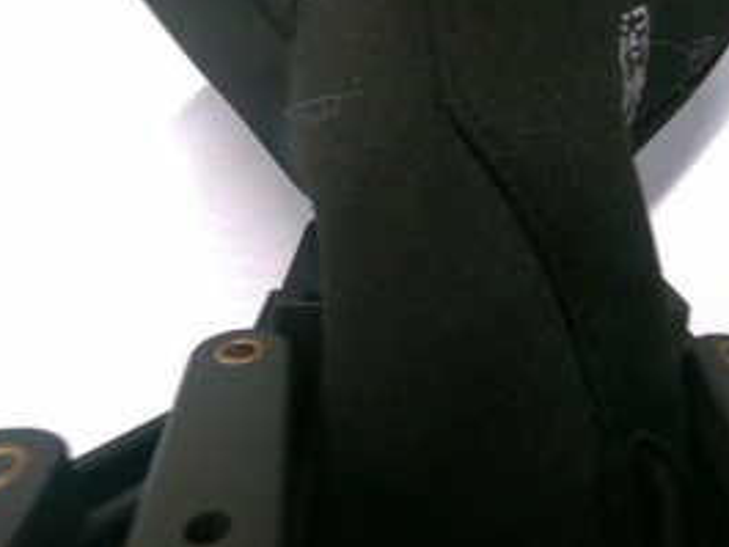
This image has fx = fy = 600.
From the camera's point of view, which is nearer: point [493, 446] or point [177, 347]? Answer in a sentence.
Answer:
Out of point [493, 446] and point [177, 347], closest to the camera is point [493, 446].
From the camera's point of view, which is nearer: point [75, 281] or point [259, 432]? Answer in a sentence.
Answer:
Out of point [75, 281] and point [259, 432], closest to the camera is point [259, 432].
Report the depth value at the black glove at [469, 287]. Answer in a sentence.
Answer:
The camera's distance to the black glove at [469, 287] comes out to 7.0 centimetres.
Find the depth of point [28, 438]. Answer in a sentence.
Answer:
Point [28, 438] has a depth from the camera of 6.7 centimetres.
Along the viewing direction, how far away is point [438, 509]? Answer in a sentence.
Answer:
Point [438, 509] lies at roughly 6.9 centimetres from the camera.
